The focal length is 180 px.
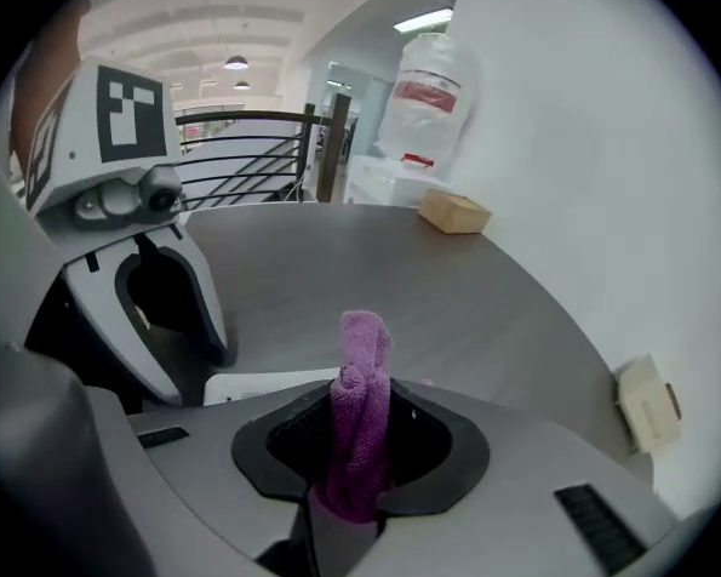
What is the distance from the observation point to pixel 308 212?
0.34m

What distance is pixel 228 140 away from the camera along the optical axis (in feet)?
4.54

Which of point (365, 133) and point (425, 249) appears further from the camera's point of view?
point (365, 133)

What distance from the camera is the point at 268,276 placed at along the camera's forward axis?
0.663 feet

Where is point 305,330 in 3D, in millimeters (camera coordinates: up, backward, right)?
(-40, -166, -52)

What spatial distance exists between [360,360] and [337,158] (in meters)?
2.11

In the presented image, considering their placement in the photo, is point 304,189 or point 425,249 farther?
point 304,189

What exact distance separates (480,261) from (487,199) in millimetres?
294

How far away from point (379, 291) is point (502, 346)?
0.18m

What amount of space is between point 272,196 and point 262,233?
218.8cm

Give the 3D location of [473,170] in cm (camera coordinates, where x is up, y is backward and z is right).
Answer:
(40.6, -50.2, 38.5)

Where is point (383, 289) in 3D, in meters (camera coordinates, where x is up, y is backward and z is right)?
(-0.001, -0.231, 0.029)

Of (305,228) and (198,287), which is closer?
(198,287)

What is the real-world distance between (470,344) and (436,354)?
2.22 inches

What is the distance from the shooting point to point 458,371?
167 millimetres

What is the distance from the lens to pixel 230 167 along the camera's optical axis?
167.3 centimetres

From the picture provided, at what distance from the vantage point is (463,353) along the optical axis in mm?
185

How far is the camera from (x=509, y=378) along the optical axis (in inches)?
6.66

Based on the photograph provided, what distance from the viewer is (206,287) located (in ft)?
0.42

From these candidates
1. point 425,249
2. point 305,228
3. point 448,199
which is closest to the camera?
point 305,228

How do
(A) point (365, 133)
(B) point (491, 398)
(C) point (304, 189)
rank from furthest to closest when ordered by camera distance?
(A) point (365, 133)
(C) point (304, 189)
(B) point (491, 398)

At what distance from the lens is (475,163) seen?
485 mm

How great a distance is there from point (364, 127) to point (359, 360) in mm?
4341
